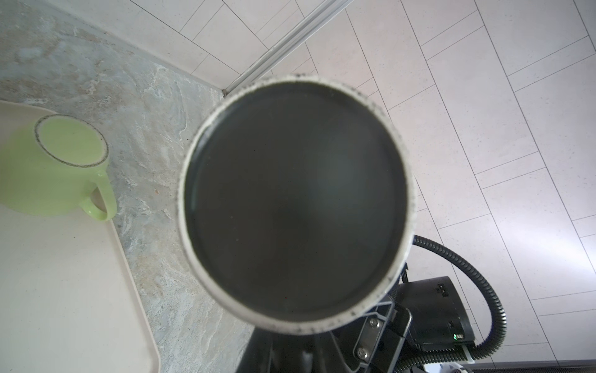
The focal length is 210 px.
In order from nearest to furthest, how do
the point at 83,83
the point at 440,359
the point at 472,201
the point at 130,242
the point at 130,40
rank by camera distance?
the point at 440,359 < the point at 130,242 < the point at 83,83 < the point at 130,40 < the point at 472,201

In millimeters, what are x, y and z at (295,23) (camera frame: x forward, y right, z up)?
(615, 23, 484)

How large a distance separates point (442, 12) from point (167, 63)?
0.701 metres

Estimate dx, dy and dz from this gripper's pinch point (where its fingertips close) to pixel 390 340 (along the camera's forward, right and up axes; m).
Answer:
(0.066, 0.080, -0.050)

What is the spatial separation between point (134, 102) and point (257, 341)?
50.9cm

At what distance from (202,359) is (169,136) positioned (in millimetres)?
412

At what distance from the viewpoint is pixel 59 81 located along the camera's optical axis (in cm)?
32.0

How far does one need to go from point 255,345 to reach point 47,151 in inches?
10.61

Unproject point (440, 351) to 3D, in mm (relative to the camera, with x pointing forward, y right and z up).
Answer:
(196, 145, -134)

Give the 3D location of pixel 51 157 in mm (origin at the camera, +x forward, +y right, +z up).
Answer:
(198, -225, 38)

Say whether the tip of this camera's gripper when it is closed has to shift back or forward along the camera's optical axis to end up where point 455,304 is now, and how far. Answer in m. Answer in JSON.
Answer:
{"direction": "forward", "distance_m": 0.102}

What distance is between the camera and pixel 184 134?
1.632ft

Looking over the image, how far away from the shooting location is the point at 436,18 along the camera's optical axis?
1.695 feet

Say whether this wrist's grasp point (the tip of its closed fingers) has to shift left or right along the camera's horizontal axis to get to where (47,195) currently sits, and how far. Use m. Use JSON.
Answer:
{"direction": "left", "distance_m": 0.258}

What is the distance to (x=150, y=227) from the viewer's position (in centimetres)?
35.7

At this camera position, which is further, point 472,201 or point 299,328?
point 472,201

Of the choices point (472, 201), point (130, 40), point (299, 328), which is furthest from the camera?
point (472, 201)

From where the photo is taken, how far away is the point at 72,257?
261 mm

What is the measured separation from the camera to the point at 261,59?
678mm

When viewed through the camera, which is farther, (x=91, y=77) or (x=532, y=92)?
(x=532, y=92)

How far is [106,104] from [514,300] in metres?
0.990

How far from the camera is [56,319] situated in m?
0.232

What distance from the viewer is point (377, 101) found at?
1.935 feet

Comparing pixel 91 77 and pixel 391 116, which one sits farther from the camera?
pixel 391 116

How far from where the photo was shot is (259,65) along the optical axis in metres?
0.689

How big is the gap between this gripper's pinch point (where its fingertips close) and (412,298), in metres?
0.181

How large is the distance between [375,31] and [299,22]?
220mm
